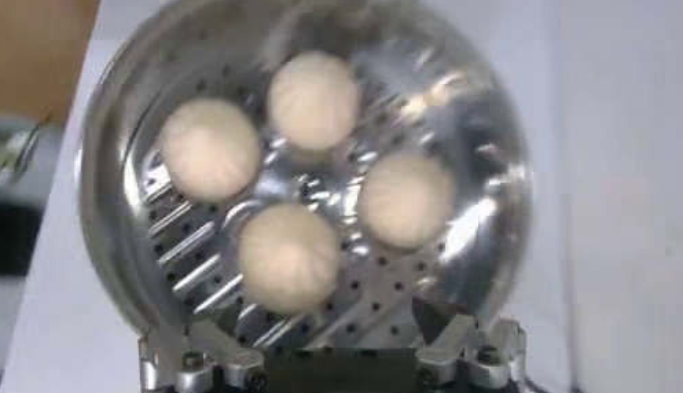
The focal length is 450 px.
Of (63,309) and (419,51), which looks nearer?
(419,51)

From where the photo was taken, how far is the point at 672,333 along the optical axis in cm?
45.1

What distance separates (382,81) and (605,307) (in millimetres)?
382

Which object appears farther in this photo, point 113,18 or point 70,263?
point 113,18

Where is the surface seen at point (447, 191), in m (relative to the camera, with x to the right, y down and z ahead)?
(0.077, -0.003, 0.336)

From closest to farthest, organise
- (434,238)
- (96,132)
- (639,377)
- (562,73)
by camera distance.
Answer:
(96,132), (434,238), (639,377), (562,73)

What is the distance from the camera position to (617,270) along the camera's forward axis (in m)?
0.552

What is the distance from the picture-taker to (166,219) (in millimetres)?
338

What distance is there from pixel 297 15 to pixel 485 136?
0.171 metres

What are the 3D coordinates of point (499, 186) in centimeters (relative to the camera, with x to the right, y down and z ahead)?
(11.1, -0.7, 32.7)

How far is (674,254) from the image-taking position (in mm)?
453

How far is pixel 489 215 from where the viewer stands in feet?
1.086

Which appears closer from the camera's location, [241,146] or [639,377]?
[241,146]

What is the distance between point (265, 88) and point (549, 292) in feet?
1.293

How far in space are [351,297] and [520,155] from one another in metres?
0.158

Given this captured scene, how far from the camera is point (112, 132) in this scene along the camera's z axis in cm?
30.4

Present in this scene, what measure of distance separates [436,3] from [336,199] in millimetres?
399

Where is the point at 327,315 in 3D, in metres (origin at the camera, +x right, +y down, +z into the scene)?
(-0.011, 0.090, 0.340)

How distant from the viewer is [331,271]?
0.303 metres

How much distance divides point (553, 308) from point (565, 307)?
0.051 ft

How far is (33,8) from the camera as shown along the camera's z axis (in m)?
1.259

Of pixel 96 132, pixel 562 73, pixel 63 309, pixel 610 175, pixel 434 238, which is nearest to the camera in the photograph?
pixel 96 132

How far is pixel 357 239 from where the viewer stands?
14.12 inches
